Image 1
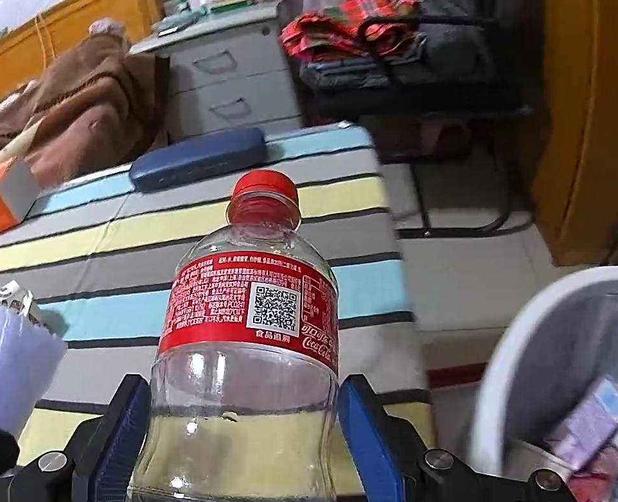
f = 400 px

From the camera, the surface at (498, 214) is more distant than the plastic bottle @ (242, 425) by thirty-six inches.
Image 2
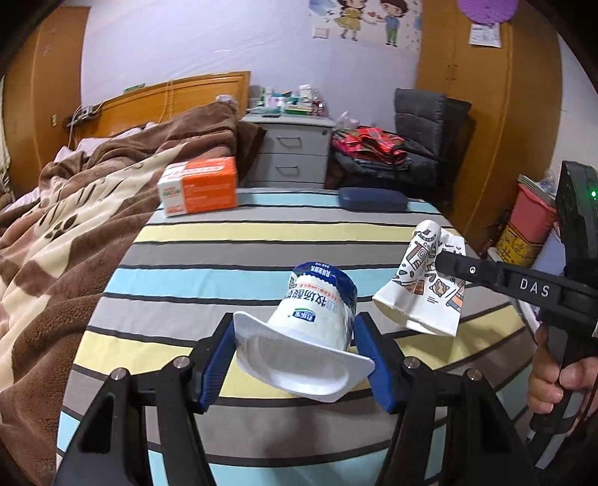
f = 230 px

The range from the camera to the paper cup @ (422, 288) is six inches.
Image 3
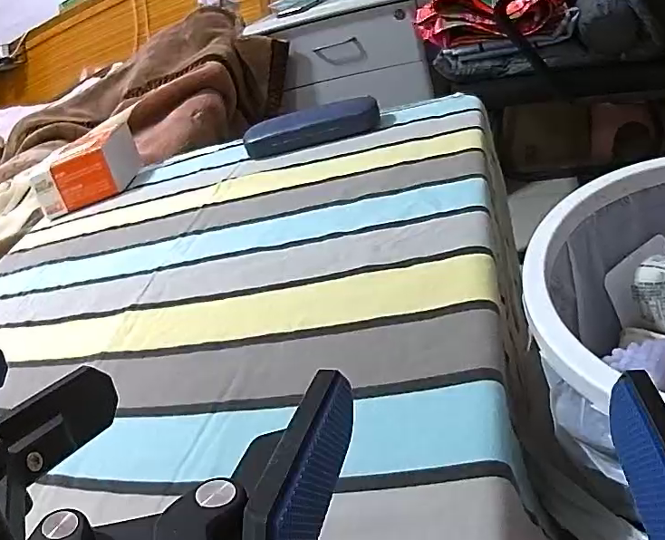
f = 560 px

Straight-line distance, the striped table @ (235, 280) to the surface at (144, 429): five inches.
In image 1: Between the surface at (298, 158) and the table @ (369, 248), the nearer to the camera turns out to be the table @ (369, 248).
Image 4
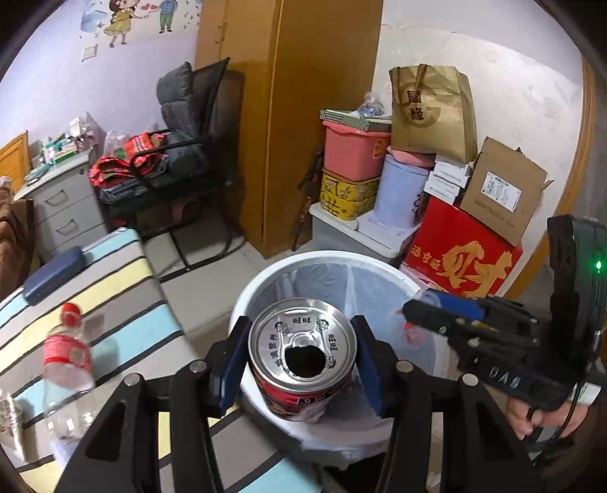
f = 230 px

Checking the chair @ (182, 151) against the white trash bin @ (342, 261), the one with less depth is the white trash bin.
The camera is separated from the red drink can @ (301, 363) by four inches.
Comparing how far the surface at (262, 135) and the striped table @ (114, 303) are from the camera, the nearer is the striped table @ (114, 303).
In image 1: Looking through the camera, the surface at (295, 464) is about three inches away.
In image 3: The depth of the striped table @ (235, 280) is fifteen inches.
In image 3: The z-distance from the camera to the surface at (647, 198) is thirteen inches.
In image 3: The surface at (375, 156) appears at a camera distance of nineteen inches.
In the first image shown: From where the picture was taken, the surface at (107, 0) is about forty-two inches away.
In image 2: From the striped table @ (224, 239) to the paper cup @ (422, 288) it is ten inches.
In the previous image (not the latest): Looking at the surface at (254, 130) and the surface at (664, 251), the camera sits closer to the surface at (664, 251).
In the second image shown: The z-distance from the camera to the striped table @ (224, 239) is twelve inches.
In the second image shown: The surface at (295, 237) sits thirteen inches from the camera.
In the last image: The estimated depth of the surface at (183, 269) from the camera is thirty-seven inches.
